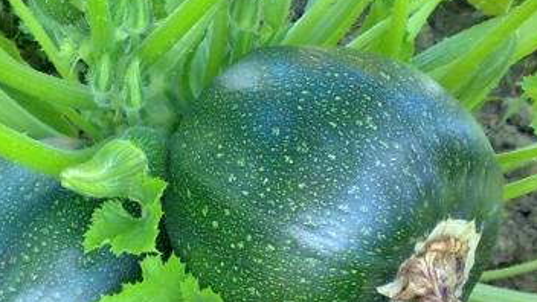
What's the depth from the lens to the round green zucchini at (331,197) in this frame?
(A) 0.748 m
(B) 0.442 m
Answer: A
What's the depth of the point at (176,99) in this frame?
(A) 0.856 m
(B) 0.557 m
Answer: A
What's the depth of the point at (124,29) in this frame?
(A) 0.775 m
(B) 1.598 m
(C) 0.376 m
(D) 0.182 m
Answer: A
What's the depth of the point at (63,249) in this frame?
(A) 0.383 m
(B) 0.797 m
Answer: B
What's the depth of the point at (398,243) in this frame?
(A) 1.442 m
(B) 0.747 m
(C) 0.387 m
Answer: B
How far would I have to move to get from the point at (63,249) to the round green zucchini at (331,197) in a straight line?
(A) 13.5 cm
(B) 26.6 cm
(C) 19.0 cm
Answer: A
